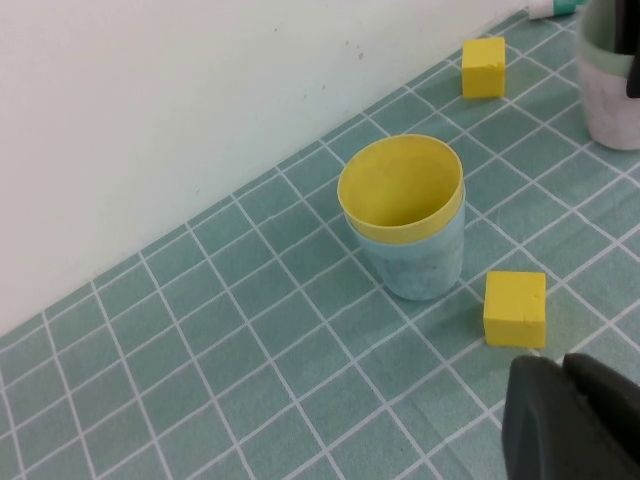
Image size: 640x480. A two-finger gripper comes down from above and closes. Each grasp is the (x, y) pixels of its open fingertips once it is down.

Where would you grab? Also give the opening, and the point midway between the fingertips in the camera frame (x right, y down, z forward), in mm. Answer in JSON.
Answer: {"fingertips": [[336, 225], [475, 188]], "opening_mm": 90, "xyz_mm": [53, -25, 387]}

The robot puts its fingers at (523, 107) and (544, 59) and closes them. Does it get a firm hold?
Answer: No

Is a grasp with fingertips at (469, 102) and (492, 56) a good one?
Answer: Yes

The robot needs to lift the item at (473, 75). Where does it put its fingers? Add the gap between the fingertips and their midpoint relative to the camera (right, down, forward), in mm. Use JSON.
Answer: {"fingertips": [[453, 82], [519, 75]], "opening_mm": 56, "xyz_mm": [145, -149, 544]}

